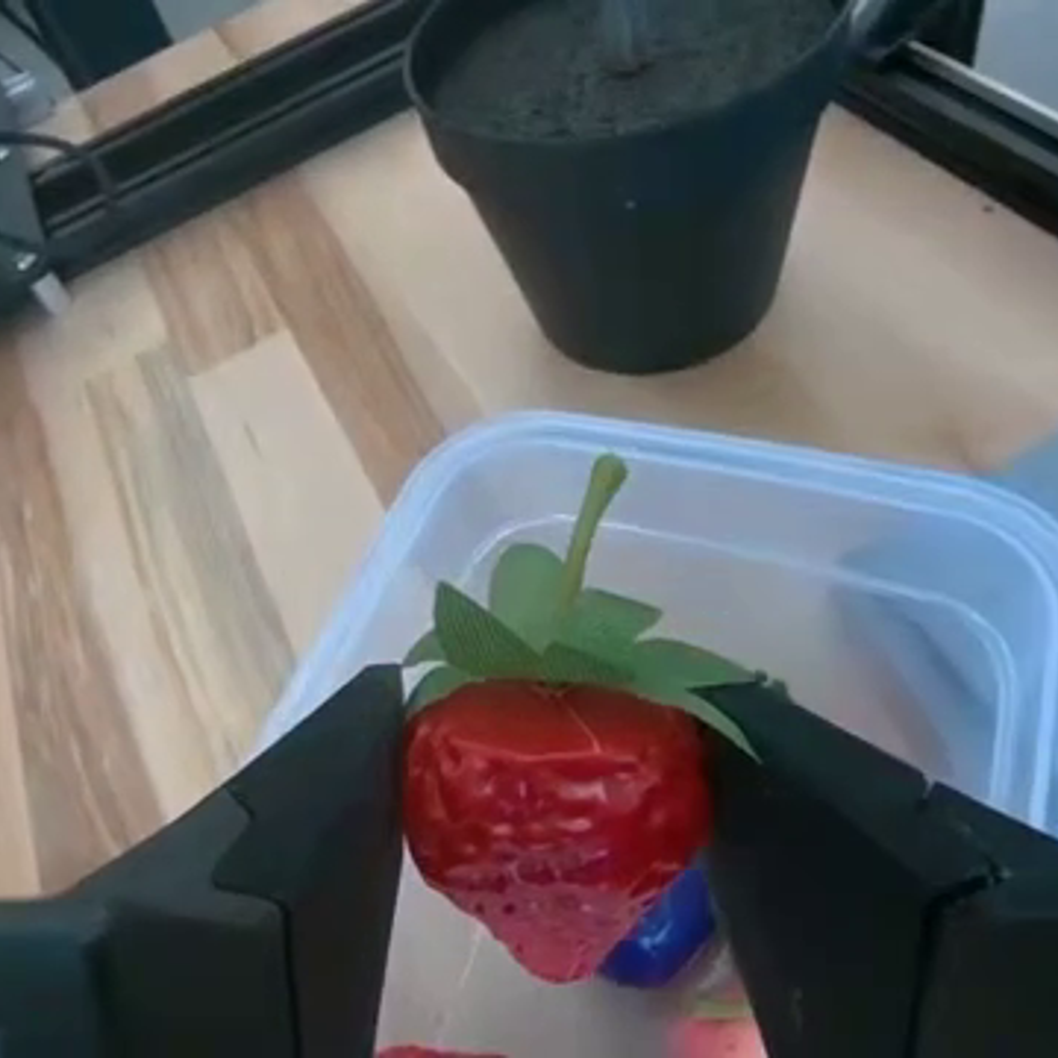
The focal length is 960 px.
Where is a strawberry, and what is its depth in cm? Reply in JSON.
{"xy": [556, 797], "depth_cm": 8.6}
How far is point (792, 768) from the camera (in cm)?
7.7
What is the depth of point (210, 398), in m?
0.361
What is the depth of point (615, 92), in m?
0.262
